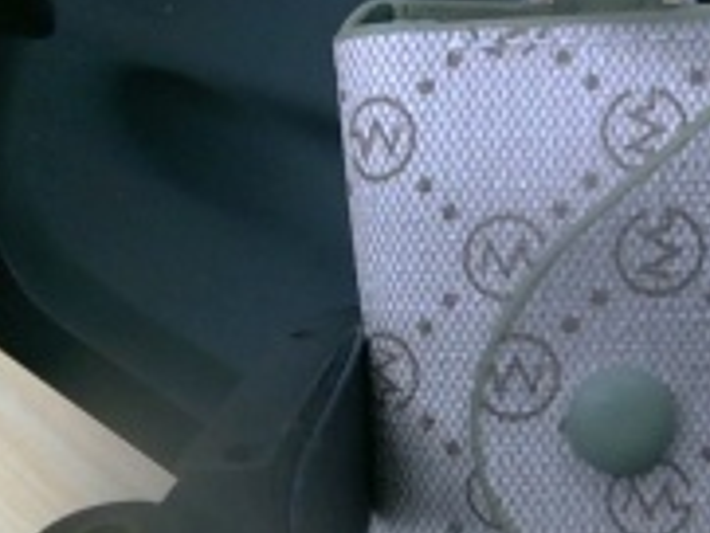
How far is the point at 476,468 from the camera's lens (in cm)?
8.3

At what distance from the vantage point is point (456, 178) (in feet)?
0.27

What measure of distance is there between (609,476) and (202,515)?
37mm

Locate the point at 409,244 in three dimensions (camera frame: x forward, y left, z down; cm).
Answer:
(8.4, -0.6, -0.2)

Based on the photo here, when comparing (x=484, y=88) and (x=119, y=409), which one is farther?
(x=119, y=409)

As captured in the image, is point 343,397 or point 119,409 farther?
point 119,409

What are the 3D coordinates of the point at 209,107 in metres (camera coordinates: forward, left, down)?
(0.255, 0.038, -0.044)

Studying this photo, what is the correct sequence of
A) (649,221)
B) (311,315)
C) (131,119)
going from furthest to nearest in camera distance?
(131,119) > (311,315) > (649,221)

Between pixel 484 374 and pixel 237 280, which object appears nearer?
pixel 484 374

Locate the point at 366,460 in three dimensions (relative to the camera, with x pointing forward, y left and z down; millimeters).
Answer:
(90, -2, 20)

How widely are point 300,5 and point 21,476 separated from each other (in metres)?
0.17

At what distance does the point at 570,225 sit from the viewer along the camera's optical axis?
7.8cm

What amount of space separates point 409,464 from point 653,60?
0.05 metres

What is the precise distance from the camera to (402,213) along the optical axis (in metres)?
0.08

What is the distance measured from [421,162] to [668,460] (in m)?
0.04

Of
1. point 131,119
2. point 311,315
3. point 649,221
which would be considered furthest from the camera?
point 131,119

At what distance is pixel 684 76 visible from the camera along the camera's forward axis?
2.90 inches

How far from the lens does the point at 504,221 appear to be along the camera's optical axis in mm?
80

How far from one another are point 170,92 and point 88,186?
0.04 m

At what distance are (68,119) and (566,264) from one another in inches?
9.39

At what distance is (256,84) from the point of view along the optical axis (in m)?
0.25

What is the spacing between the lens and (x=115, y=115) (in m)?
0.28

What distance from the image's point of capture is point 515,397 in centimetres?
8.0
